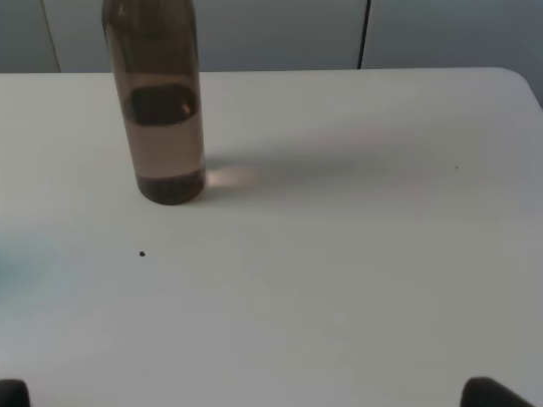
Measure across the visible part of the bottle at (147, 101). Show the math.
Actual size ≈ 6.1 cm
Opposite edges: (119, 103), (199, 98)
Size in the image = √((199 − 119)² + (103 − 98)²) = 80 px
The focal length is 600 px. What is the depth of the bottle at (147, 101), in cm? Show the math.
Depth = focal length × actual size / size in the image = 600 × 6.1 / 80 = 45.8 cm
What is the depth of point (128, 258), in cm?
48.1
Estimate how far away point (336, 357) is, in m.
0.410
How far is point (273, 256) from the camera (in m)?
0.473
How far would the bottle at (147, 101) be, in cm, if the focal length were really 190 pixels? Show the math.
Depth = focal length × actual size / size in the image = 190 × 6.1 / 80 = 14.5 cm
